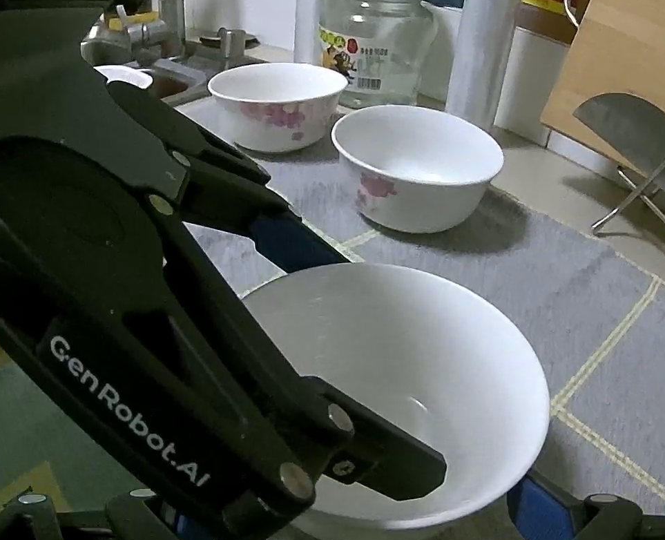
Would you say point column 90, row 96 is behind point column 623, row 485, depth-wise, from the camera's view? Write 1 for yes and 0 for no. 0
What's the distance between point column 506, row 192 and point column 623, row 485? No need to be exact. approx. 252 mm
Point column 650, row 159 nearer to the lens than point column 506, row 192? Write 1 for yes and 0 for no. 1
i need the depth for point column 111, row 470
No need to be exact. approx. 191 mm
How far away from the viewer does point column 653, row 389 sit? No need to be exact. approx. 235 mm
